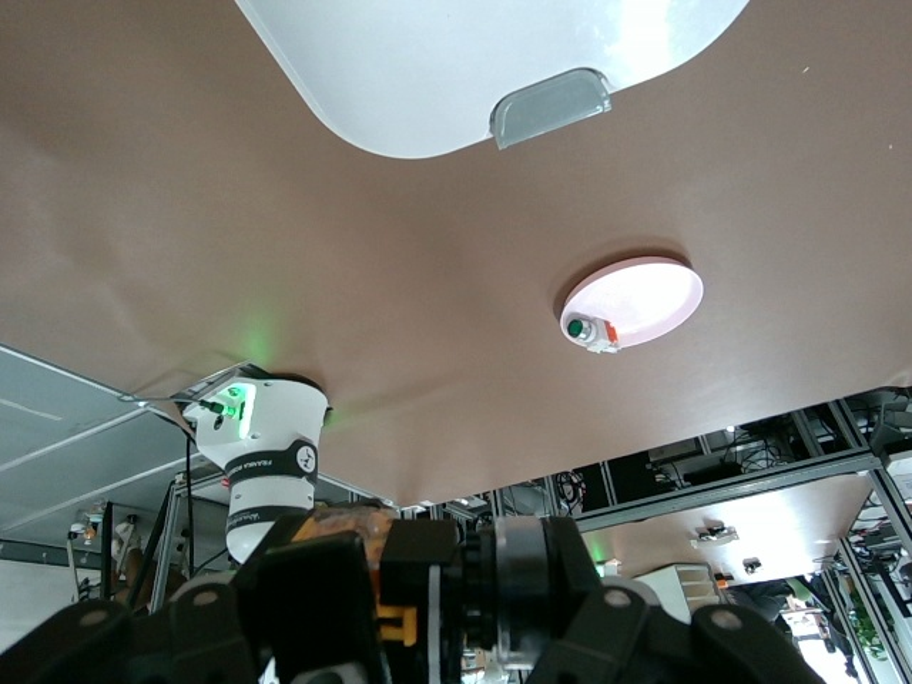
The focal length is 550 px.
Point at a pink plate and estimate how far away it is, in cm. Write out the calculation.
Pixel: (641, 302)
Edges: (560, 320), (701, 285)
Apparent span = sqrt((701 - 560)^2 + (320 - 285)^2) = 145 px
Real span: about 17.7 cm
Distance from the camera = focal length * real span / apparent span = 550 * 17.7 / 145 = 67.1 cm
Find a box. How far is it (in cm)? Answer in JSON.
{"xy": [470, 64], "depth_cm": 26.9}
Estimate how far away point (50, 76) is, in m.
0.40
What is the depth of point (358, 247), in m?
0.58
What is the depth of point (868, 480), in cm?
165.0
